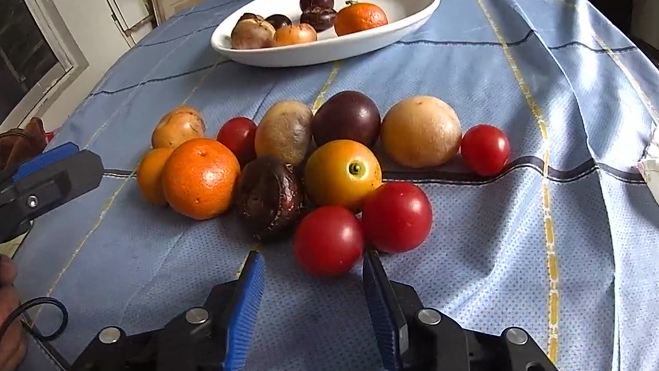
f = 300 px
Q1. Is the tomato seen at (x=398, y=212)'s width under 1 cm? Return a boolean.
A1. false

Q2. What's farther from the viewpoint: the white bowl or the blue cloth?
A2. the white bowl

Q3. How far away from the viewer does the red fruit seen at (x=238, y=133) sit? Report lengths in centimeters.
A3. 18.6 cm

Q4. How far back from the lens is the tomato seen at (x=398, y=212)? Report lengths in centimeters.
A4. 11.8 cm

